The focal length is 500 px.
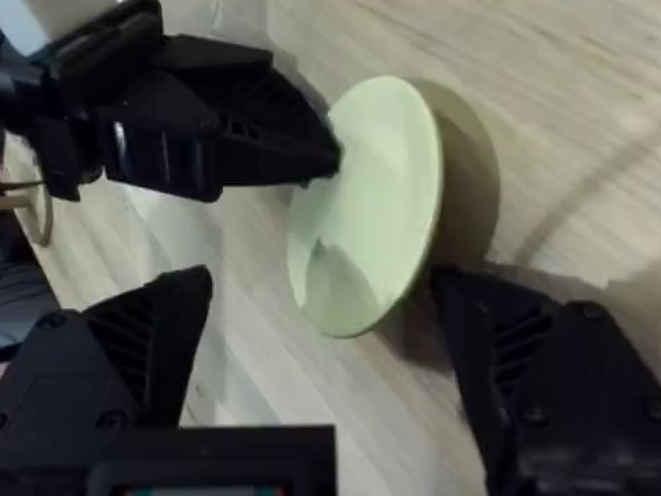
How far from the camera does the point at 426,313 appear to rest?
0.232 meters

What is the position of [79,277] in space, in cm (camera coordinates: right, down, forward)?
(-27.1, 3.2, 53.7)

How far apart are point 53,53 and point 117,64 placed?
24mm

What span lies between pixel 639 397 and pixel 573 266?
5.1 cm

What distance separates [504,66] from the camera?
19.4cm

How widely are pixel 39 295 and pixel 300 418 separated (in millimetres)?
3004

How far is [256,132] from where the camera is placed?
0.221 m

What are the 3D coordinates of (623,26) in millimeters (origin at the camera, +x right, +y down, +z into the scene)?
(95, -72, 166)

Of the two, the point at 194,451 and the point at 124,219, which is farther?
the point at 124,219

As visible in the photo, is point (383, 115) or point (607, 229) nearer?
point (607, 229)

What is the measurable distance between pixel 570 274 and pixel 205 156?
0.486 ft

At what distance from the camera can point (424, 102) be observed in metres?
0.190

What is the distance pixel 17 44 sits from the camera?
0.666 feet

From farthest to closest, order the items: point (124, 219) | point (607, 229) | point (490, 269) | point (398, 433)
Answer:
point (124, 219) > point (398, 433) > point (490, 269) > point (607, 229)

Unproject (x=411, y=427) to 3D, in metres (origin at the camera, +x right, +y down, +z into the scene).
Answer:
(0.039, 0.087, 0.247)

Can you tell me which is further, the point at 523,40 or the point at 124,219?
the point at 124,219

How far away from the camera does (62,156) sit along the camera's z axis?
0.210 meters

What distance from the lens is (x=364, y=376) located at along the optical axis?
0.264 meters

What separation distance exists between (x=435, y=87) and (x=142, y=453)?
0.178 meters

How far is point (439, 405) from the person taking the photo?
0.234 m

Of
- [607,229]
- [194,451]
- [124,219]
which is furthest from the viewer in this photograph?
[124,219]

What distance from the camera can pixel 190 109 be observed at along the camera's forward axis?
206 mm

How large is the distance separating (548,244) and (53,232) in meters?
0.561
